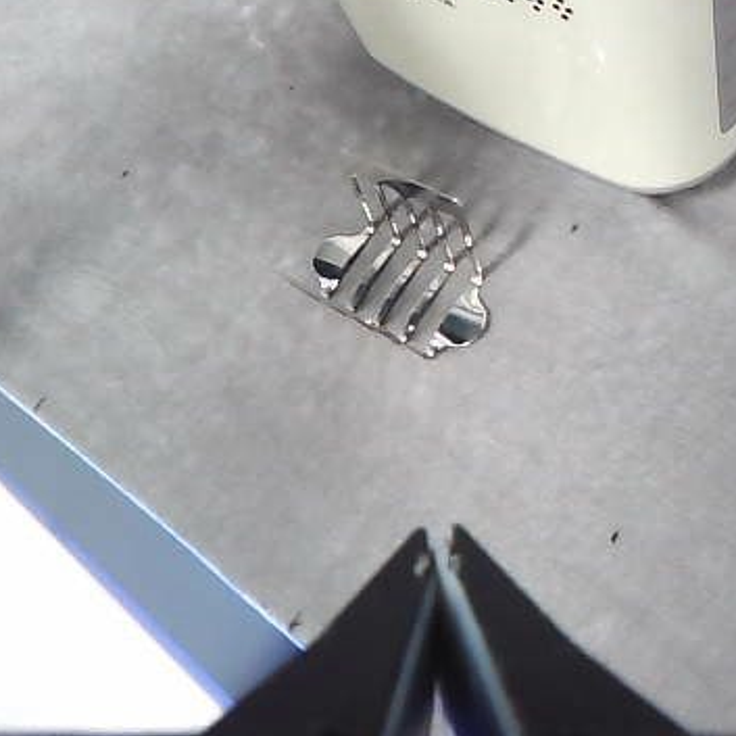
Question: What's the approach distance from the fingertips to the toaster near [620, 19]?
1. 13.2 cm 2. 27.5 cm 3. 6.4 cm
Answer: 2.

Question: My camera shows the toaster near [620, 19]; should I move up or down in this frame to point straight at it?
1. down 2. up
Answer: 2.

